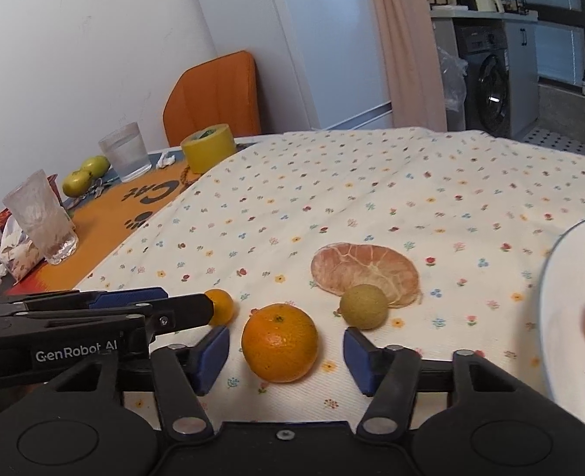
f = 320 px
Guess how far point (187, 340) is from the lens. 206 mm.
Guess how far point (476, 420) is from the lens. 51 mm.
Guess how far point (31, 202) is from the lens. 324 mm.
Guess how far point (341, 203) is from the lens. 296 mm.
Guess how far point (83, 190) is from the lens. 610 mm.
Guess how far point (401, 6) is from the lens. 841 mm.
